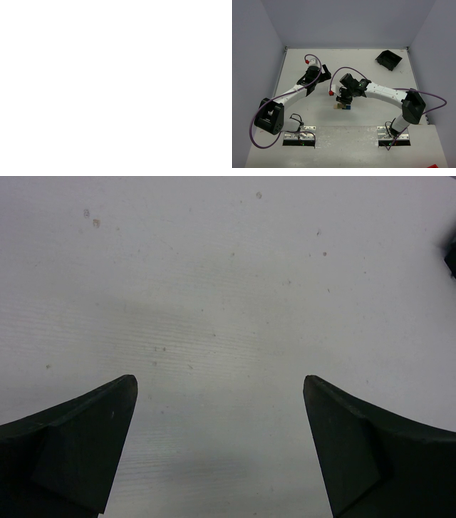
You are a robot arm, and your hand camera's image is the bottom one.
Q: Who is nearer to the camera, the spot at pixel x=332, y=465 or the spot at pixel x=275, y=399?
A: The spot at pixel x=332, y=465.
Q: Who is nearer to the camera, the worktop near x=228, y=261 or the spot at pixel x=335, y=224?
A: The worktop near x=228, y=261.
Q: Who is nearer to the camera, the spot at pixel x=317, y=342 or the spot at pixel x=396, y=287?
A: The spot at pixel x=317, y=342.
